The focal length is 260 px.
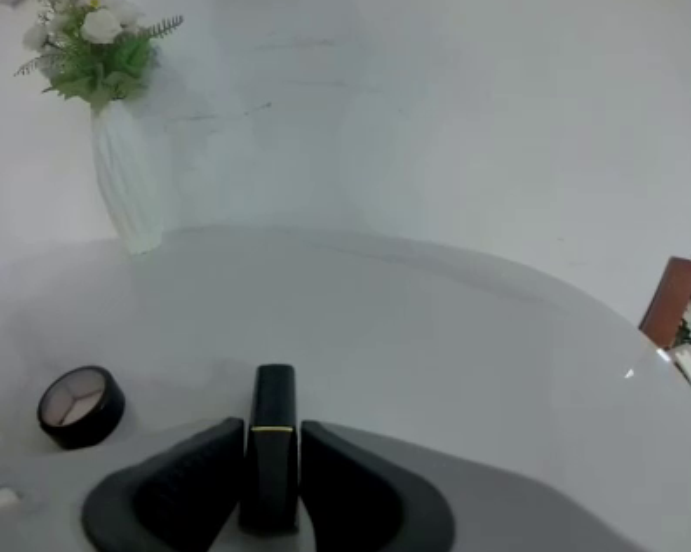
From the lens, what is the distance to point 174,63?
0.27m

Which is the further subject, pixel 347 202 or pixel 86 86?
pixel 347 202

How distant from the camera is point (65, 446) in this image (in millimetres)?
68

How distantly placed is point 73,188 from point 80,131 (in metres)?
0.11

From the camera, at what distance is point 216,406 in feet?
0.40

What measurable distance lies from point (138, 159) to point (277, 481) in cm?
37.2

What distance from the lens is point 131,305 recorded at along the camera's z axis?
193 mm

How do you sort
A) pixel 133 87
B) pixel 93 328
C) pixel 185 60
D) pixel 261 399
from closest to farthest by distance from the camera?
pixel 261 399, pixel 93 328, pixel 133 87, pixel 185 60

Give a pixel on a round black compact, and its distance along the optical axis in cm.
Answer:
(80, 408), 8.1 cm

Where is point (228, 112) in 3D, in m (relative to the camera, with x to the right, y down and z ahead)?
(-0.157, -0.245, 0.325)

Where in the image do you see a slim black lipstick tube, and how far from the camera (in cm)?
(272, 458), 8.8 cm

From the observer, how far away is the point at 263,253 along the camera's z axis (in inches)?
11.96

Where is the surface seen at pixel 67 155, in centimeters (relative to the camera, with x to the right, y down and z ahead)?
(-47.1, -23.1, 27.6)

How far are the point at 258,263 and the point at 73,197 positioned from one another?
415 millimetres

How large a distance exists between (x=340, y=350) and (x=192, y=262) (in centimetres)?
21.9

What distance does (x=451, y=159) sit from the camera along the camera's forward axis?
40.9 cm

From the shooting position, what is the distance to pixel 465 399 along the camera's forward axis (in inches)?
5.65

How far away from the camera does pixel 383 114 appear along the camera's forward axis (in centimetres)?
36.5

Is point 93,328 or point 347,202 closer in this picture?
point 93,328
